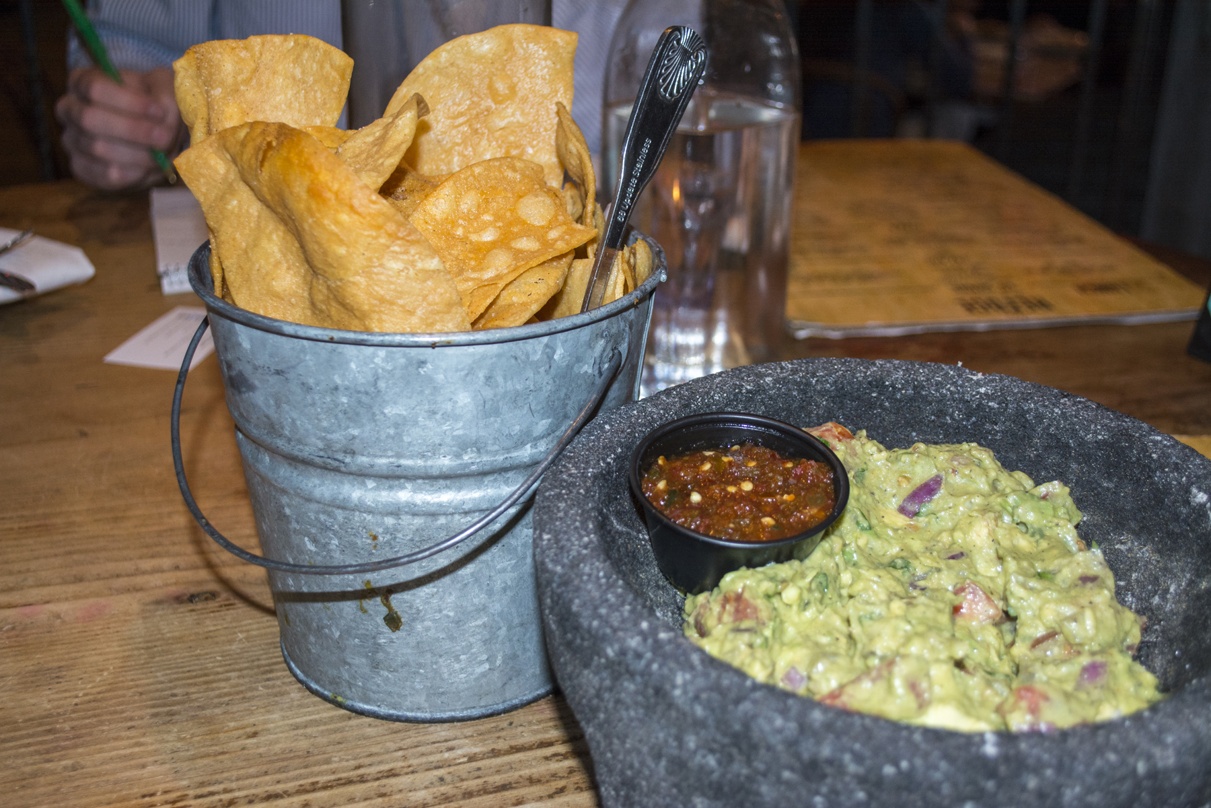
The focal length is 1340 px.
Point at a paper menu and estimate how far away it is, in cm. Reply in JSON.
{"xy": [955, 250], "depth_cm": 83.2}
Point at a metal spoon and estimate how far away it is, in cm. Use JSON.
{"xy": [648, 137], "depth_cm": 44.8}
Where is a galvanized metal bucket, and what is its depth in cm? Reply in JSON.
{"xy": [410, 491], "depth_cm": 42.4}
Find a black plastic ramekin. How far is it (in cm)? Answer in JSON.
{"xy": [705, 550], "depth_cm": 39.3}
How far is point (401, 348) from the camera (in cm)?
39.3
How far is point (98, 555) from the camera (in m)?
0.537
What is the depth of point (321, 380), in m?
0.404
